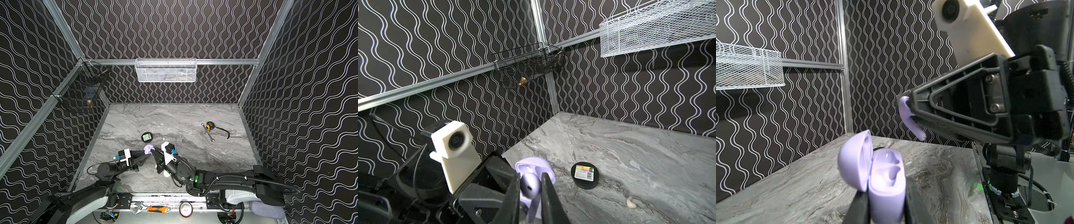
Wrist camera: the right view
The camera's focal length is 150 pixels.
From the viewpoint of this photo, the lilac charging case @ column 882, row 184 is 0.08 m away.
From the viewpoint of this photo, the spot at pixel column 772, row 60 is 0.46 m away.
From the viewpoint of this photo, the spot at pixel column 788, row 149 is 0.64 m away.
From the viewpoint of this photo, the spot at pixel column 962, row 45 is 0.16 m away.
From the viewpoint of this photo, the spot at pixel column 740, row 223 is 0.36 m away.
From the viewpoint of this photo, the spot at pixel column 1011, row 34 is 0.18 m away.
